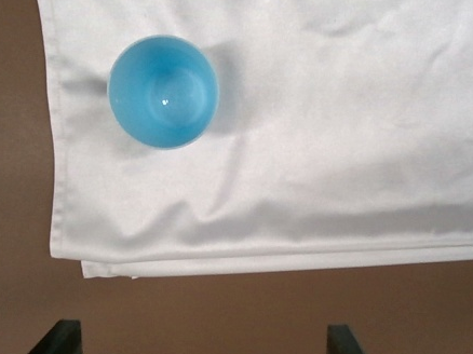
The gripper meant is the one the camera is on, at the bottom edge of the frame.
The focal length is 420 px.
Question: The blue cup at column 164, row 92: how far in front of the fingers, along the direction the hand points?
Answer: 20.8cm

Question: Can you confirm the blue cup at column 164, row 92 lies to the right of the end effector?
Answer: no

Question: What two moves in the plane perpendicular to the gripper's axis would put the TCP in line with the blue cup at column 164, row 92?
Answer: left 4.7cm, then up 12.4cm

